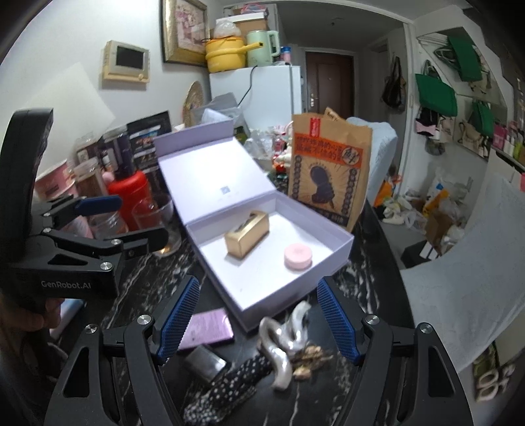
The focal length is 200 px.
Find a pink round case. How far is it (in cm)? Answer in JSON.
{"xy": [298, 256], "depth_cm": 33.6}
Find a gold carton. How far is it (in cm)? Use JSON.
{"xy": [247, 237], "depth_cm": 36.4}
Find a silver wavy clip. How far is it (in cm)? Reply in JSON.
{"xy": [282, 341], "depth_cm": 20.8}
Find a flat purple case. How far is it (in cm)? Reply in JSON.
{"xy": [207, 329], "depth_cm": 24.2}
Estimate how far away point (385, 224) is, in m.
1.566
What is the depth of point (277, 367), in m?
0.181
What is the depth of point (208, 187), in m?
0.429
